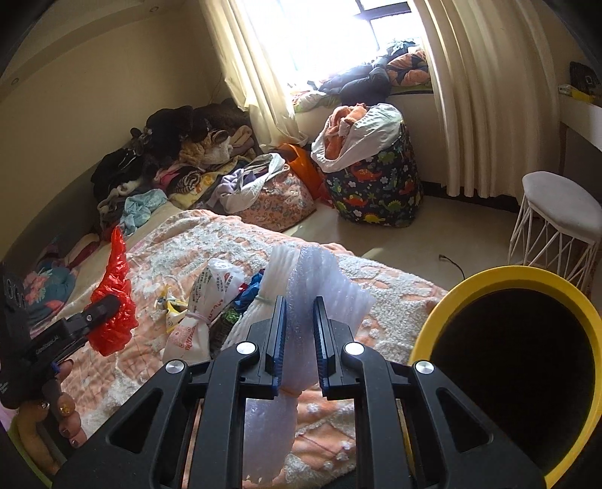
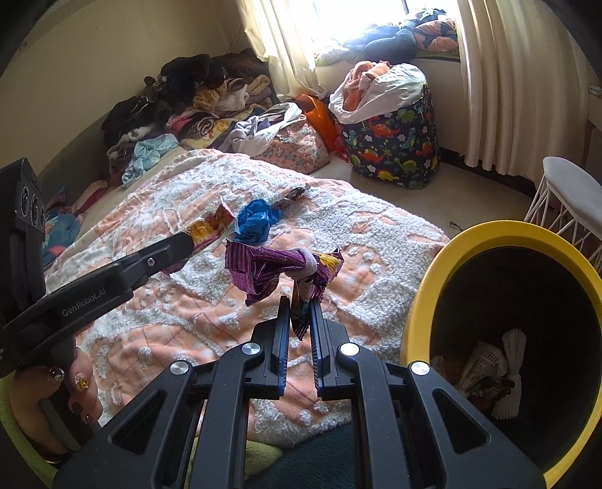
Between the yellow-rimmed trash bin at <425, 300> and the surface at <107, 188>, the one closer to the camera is the yellow-rimmed trash bin at <425, 300>.
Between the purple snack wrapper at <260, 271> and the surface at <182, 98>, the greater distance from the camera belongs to the surface at <182, 98>.
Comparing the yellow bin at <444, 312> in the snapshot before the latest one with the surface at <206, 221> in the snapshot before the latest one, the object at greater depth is the surface at <206, 221> in the snapshot before the latest one.
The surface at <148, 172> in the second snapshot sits 98 centimeters from the camera.
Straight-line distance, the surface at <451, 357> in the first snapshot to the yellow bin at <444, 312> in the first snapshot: 6 centimeters.
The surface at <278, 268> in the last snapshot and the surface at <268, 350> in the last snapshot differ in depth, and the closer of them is the surface at <268, 350> in the last snapshot.
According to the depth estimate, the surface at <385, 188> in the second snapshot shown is 111 centimeters from the camera.
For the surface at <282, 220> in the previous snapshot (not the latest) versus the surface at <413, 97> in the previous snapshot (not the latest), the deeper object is the surface at <282, 220> in the previous snapshot (not the latest).
